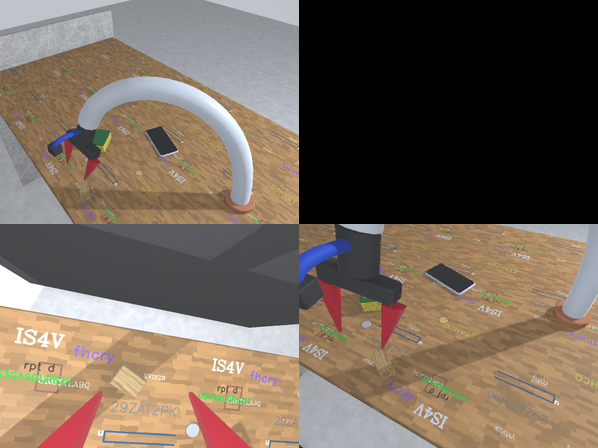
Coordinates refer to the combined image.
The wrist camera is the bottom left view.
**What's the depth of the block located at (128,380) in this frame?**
~20.5 cm

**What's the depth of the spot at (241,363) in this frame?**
~29.1 cm

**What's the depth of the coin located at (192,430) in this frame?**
~26.9 cm

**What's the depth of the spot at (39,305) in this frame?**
~104.8 cm

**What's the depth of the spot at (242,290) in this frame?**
~63.4 cm

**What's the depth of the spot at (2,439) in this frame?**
~21.5 cm

